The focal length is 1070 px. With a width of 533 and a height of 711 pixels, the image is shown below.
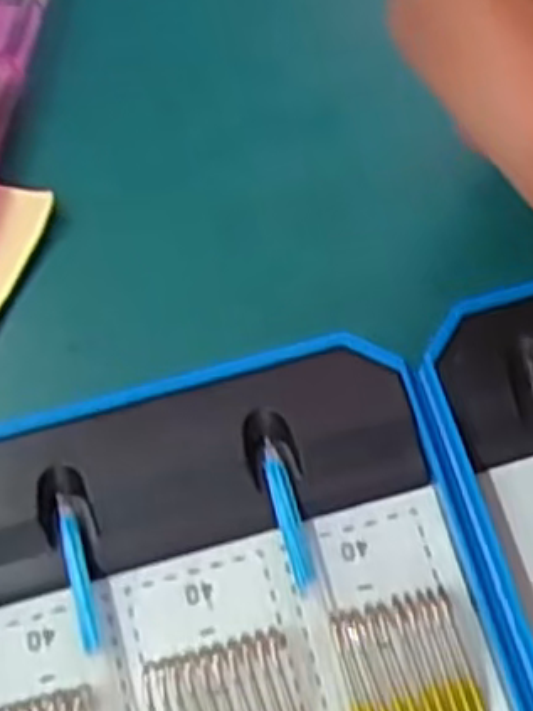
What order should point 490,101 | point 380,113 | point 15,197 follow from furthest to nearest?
point 380,113
point 15,197
point 490,101

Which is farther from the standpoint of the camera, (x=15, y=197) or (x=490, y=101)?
(x=15, y=197)

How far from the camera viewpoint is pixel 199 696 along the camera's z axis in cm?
15.3

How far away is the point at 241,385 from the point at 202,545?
0.027 m

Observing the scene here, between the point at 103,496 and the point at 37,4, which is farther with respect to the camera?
the point at 37,4

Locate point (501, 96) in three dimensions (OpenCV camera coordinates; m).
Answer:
(0.031, -0.034, 0.143)

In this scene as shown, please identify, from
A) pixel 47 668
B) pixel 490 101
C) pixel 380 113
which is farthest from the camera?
pixel 380 113

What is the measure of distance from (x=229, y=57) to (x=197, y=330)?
0.069 meters

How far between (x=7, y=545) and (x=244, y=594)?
0.039m

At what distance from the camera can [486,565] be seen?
161 millimetres

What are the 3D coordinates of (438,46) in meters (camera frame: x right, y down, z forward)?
(0.023, -0.041, 0.146)

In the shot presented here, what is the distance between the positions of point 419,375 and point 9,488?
0.069 meters

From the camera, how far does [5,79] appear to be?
9.08 inches

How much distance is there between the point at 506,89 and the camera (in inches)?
5.61

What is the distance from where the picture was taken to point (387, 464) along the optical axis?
0.171m

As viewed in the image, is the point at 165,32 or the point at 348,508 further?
the point at 165,32

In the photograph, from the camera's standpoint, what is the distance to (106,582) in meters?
0.170

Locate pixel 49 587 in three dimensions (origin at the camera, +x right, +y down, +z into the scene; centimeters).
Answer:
(-3.5, 3.7, 17.2)

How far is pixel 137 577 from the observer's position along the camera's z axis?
0.558 ft

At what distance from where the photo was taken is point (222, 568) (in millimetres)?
169

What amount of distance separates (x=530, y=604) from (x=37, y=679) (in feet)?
0.251

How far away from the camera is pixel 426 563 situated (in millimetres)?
164
